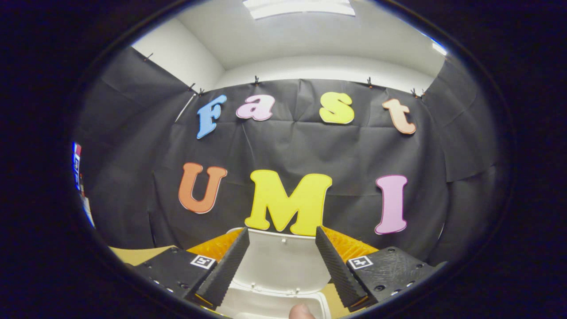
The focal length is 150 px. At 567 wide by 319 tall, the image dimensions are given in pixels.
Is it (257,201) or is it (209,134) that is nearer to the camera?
(257,201)

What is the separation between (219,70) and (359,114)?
189.9cm

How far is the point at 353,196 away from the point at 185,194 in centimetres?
85.9

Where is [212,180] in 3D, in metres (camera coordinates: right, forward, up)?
(-0.374, 0.656, -0.102)

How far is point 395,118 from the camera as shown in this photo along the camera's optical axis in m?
0.579

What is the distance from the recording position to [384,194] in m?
0.484

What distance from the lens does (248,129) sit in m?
0.729

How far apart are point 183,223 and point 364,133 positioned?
113.7 cm

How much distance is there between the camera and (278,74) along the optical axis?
123.8 centimetres

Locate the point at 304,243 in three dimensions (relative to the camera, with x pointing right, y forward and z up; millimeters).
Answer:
(32, 199, -150)

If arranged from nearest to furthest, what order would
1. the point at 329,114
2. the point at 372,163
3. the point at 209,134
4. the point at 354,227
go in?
the point at 354,227 → the point at 372,163 → the point at 329,114 → the point at 209,134

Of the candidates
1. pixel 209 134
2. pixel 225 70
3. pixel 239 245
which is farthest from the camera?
pixel 225 70

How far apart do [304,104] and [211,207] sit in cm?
80.7

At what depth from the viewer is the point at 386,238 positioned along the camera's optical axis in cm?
41.3

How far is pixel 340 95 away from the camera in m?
0.720

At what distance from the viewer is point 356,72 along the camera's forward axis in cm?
105.3

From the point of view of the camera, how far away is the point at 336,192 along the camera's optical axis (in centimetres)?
54.9

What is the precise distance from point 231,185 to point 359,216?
0.603 metres

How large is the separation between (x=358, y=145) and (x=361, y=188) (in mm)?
233

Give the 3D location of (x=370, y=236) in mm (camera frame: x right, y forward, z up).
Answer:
(362, 439, -348)

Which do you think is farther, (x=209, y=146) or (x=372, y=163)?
(x=209, y=146)

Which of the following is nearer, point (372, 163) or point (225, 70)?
point (372, 163)

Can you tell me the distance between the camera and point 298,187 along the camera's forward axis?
58.3 centimetres
